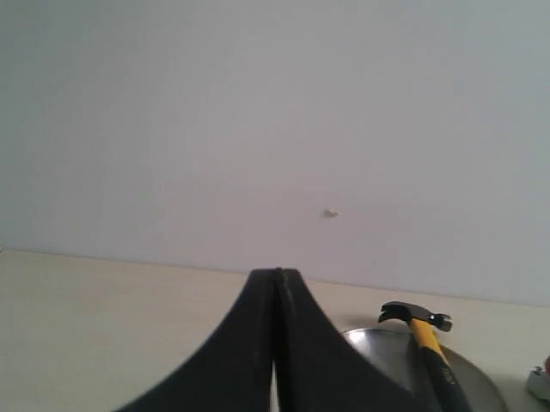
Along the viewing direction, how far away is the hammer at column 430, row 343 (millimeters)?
531
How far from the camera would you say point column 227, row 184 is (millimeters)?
665
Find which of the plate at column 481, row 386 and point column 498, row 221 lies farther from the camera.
point column 498, row 221
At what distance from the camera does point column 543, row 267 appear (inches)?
28.8
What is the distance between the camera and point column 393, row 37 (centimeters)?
60.7
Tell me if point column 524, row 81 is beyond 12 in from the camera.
Yes.
